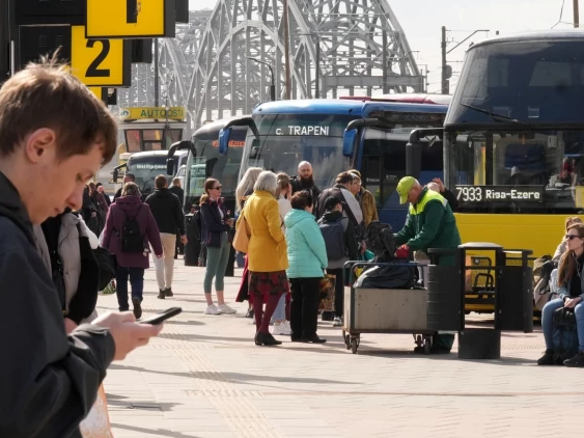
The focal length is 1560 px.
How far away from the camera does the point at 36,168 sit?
2791 millimetres

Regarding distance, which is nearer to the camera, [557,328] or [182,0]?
[182,0]

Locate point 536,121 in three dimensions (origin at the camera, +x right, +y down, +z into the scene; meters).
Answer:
(3.05, -1.21, 19.34)

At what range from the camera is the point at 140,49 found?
12895mm

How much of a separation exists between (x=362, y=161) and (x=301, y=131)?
1.46m

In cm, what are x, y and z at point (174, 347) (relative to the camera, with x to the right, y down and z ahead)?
(-115, 126, 1534)

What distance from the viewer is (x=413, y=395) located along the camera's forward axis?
1156 cm

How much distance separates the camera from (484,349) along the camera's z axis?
48.6 feet

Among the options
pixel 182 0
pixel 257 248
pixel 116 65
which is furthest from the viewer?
pixel 257 248

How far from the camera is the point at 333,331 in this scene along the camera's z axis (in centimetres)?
1779

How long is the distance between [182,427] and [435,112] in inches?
814

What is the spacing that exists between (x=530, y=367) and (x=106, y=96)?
486 cm

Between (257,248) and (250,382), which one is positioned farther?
(257,248)

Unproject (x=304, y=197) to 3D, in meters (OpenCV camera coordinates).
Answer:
(0.13, -0.21, 15.62)

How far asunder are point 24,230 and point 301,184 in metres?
15.4

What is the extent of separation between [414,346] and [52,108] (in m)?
13.6

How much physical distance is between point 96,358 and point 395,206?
26.2 meters

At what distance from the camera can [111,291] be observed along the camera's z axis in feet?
50.2

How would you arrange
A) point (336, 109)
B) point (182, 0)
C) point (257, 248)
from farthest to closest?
point (336, 109) → point (257, 248) → point (182, 0)

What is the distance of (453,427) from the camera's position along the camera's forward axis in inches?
383

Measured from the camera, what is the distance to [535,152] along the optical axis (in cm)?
1947

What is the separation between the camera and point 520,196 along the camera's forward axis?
19.6 meters

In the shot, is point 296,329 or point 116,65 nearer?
point 116,65
